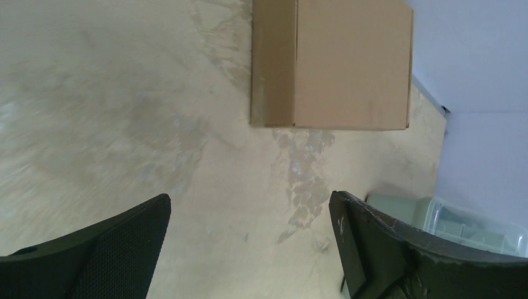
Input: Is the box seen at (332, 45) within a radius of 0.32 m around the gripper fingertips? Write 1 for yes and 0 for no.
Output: 1
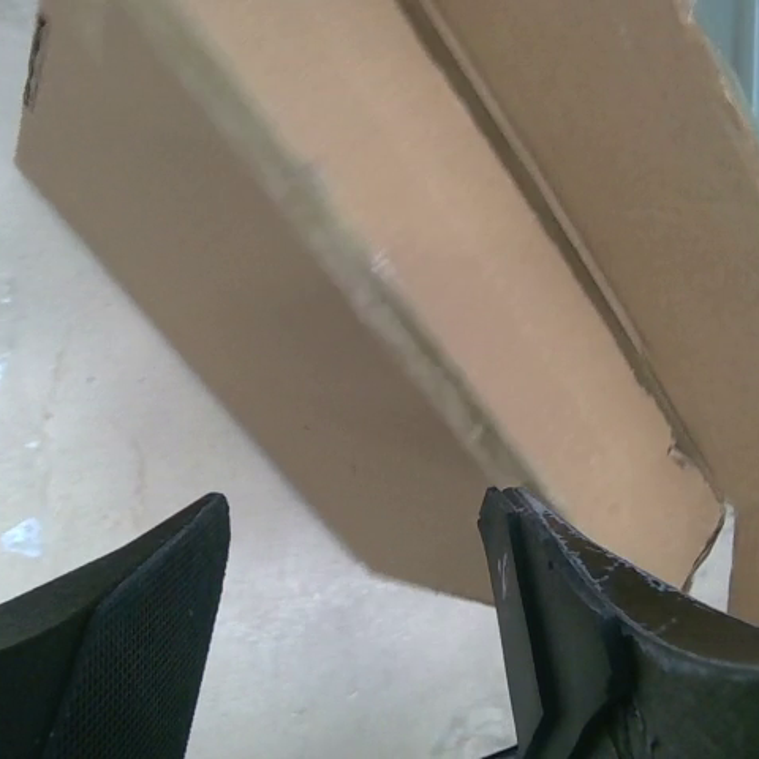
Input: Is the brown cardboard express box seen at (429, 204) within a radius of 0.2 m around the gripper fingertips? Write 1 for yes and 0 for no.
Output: 1
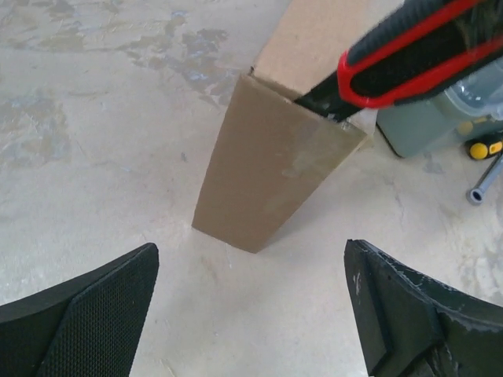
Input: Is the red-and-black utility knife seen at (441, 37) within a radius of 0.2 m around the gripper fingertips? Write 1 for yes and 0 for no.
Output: 1
